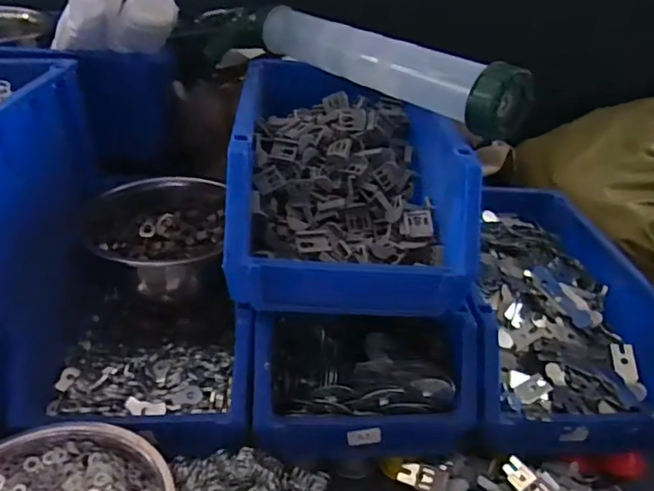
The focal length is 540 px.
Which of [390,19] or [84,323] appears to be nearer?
[84,323]

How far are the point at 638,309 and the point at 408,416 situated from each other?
26.9 cm

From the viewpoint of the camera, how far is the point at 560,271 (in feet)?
2.158

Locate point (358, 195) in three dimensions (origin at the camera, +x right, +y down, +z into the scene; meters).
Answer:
(0.032, -0.052, 0.555)

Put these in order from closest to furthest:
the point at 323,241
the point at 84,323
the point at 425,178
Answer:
the point at 323,241 < the point at 425,178 < the point at 84,323

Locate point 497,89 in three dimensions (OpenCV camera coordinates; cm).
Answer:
(13.9, -12.7, 44.1)

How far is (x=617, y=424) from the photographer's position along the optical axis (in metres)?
0.506

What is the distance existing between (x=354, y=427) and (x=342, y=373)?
0.267 feet

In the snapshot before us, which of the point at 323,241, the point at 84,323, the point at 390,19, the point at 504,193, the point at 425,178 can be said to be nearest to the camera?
the point at 323,241

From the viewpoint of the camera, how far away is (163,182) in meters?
0.659

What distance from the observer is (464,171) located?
1.405 ft

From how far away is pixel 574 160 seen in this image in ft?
2.598

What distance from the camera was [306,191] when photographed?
0.554m

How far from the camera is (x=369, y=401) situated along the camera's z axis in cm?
48.5

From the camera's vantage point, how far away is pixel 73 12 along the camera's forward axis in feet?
1.969

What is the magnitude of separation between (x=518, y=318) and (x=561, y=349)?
53mm

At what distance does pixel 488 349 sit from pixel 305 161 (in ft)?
0.847

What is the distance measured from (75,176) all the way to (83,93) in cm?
10.1

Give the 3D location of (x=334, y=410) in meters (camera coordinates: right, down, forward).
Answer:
(0.006, 0.148, 0.485)

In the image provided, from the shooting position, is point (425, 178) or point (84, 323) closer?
point (425, 178)

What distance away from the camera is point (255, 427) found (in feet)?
1.537

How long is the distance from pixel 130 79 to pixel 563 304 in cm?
57.2

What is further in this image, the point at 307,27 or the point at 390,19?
the point at 390,19
